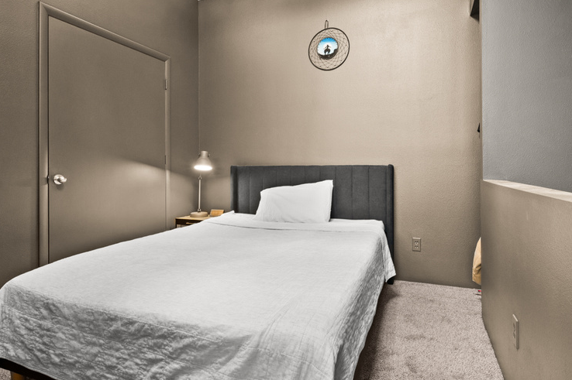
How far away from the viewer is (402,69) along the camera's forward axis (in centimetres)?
294

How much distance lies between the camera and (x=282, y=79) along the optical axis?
11.2 ft

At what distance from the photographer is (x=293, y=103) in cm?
339

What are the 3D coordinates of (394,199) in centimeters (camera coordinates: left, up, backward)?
(-101, -7, -306)

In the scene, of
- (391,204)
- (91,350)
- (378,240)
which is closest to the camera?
(91,350)

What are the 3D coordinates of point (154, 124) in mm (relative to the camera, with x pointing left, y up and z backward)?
(1280, 660, -3298)

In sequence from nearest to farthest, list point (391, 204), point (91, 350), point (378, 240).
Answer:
1. point (91, 350)
2. point (378, 240)
3. point (391, 204)

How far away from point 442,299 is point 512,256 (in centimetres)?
132

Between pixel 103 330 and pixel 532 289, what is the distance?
1.58m

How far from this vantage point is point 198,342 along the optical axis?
3.74 ft

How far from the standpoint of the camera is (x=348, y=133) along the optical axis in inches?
125

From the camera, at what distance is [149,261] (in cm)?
179

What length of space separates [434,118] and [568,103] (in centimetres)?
116

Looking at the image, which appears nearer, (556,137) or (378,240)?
(556,137)

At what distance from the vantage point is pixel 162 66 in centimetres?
334

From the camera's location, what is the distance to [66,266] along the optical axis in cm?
170

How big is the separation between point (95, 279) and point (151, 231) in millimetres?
1893

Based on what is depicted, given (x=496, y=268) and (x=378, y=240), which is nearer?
(x=496, y=268)

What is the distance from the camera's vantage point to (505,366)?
1.65 metres

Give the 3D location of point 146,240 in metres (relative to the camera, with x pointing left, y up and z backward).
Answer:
(0.91, -0.32, -2.28)

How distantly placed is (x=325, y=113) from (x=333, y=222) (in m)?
1.11

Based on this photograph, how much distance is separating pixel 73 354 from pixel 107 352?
0.18 m

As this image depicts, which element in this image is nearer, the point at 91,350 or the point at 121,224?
the point at 91,350
